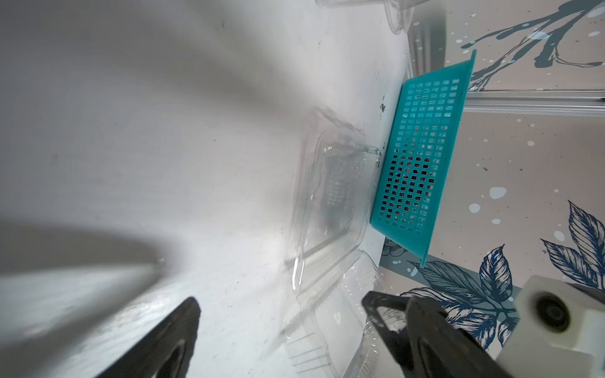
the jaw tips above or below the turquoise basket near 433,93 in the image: below
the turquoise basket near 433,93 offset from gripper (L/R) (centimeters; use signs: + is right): 23
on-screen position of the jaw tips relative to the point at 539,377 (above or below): above
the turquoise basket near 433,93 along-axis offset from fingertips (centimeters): 34
